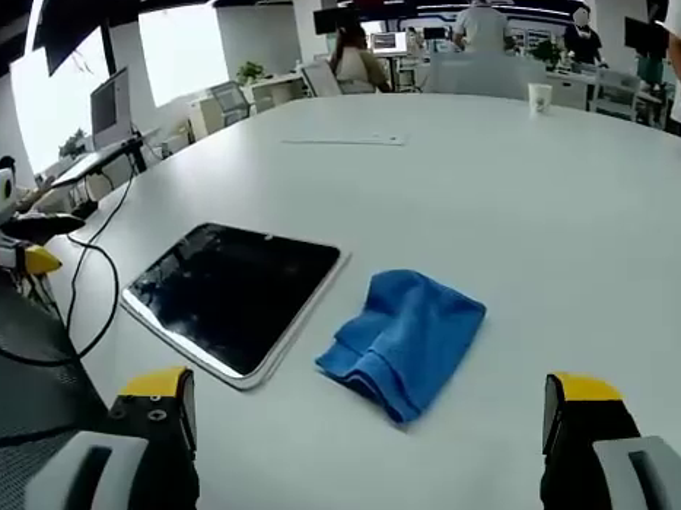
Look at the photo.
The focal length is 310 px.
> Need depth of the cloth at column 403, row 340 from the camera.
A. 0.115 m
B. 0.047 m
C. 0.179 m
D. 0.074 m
C
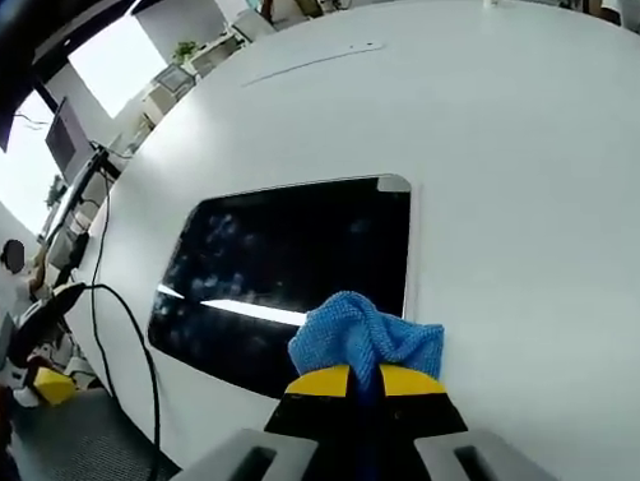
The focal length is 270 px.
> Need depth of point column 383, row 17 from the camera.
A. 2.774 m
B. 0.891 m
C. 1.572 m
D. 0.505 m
D
